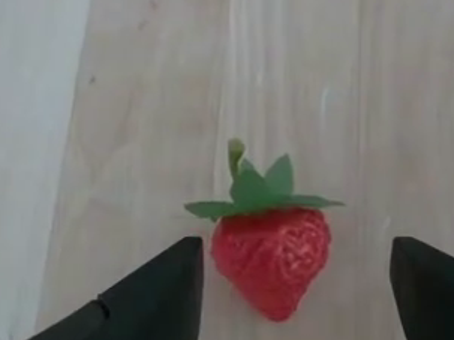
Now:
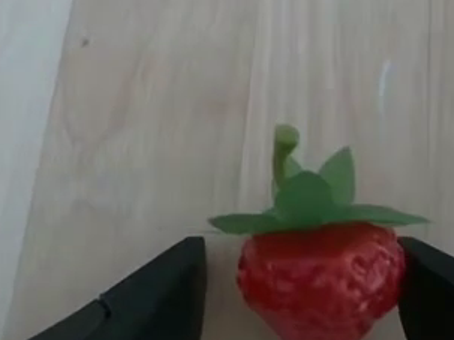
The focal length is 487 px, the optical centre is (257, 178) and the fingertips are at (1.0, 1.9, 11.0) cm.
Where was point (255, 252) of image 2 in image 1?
[221, 230]
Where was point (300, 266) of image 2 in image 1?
[251, 239]
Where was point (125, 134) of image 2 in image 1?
[125, 148]
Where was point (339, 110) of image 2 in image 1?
[288, 124]
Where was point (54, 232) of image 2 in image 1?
[74, 226]
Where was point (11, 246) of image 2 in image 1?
[42, 239]
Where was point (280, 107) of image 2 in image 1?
[243, 123]
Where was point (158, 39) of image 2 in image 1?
[149, 74]
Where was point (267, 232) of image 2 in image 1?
[230, 216]
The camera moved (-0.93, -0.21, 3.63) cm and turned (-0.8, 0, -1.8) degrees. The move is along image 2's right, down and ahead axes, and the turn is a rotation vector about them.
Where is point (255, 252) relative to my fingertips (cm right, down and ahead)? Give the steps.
Match in image 1: (221, 230)
Lens distortion: small
Corrected for the turn = (221, 230) rotated by (0.8, 0, 1.8) degrees = (220, 222)
Parallax in x = 220 - 255 = -35 px
Pixels from centre = 220 - 257 = -37 px
Depth = (focal length × move right - pixels from centre × move ahead) / parallax = (487 × (-0.93) - (-37) × 3.63) / (-35) = (-452.91 - (-134.31)) / (-35) = -318.6 / (-35) = 9.1 cm
Right of the camera = (x - centre x) × depth / focal length = (255 - 257) × 9.1 / 487 = 0.0 cm
Down from the camera = (y - centre y) × depth / focal length = (252 - 178) × 9.1 / 487 = 1.4 cm
Offset = (right, down, depth) - fingertips = (0.0, 1.4, 9.1) - (1.0, 1.9, 11.0) = (-1.0, -0.5, -1.9) cm
If I closed now, would that point be between the fingertips? maybe
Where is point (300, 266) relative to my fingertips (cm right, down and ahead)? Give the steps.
Match in image 1: (251, 239)
Lens distortion: small
Corrected for the turn = (251, 239) rotated by (0.8, 0, 1.8) degrees = (249, 232)
Parallax in x = 249 - 300 = -51 px
Pixels from centre = 249 - 257 = -8 px
Depth = (focal length × move right - pixels from centre × move ahead) / parallax = (487 × (-0.93) - (-8) × 3.63) / (-51) = (-452.91 - (-29.04)) / (-51) = -423.87 / (-51) = 8.3 cm
Right of the camera = (x - centre x) × depth / focal length = (300 - 257) × 8.3 / 487 = 0.7 cm
Down from the camera = (y - centre y) × depth / focal length = (266 - 178) × 8.3 / 487 = 1.5 cm
Offset = (right, down, depth) - fingertips = (0.7, 1.5, 8.3) - (1.0, 1.9, 11.0) = (-0.3, -0.4, -2.7) cm
If I closed now, would that point be between the fingertips? maybe
